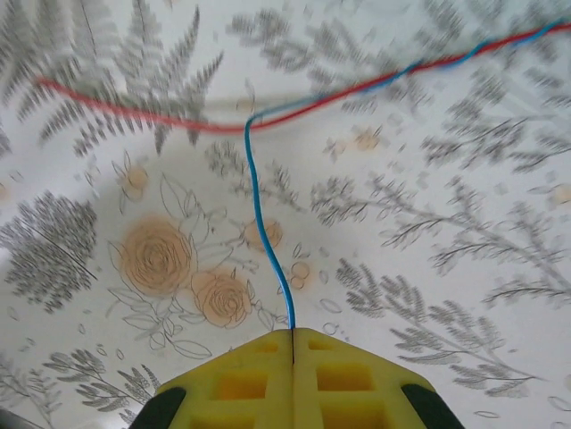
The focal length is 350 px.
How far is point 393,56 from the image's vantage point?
172mm

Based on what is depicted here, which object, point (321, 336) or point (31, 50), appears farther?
point (31, 50)

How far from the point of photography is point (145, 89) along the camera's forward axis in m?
0.183

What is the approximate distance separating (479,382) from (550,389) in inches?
1.27

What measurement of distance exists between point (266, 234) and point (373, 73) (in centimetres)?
9.7

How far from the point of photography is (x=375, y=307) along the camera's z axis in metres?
0.171

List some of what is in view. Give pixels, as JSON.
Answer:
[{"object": "blue cable", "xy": [257, 197]}, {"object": "red cable", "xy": [134, 114]}]

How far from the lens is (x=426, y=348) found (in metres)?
0.169

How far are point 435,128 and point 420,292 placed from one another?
81 mm

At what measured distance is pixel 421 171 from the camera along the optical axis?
17.1 centimetres

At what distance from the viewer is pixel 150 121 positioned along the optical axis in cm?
18.2

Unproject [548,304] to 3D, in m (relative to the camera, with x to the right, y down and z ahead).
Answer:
(0.125, 0.043, 0.165)

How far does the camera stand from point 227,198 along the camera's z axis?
178 millimetres

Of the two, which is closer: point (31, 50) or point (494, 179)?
point (494, 179)

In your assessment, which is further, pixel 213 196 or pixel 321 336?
pixel 213 196

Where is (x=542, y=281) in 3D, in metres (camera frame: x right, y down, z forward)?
(0.122, 0.032, 0.165)

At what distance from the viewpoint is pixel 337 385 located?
0.241ft

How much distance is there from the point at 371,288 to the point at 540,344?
84mm
